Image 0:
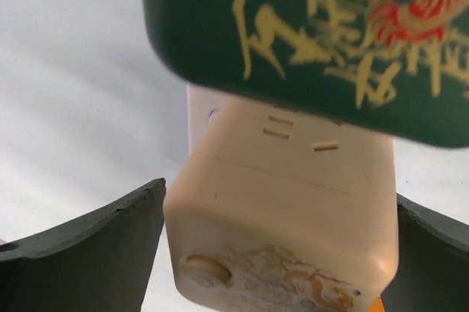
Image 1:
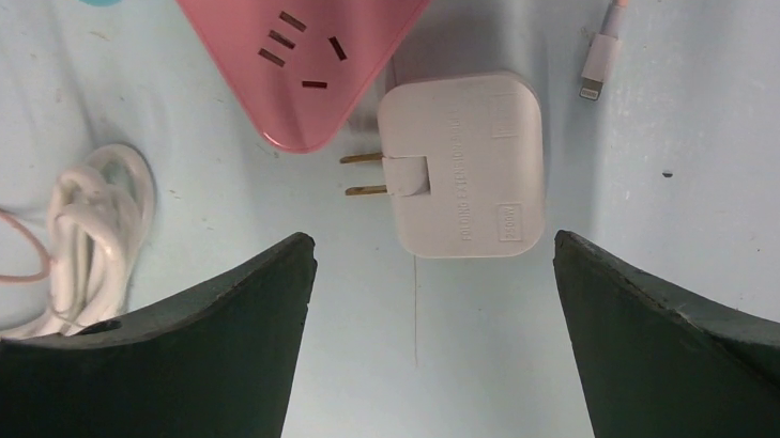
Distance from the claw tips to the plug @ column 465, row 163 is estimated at 2.9 centimeters.
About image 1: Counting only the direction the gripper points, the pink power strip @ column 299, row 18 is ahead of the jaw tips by 3.5 centimeters.
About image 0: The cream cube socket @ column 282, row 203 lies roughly 7.4 centimeters from the fingertips.
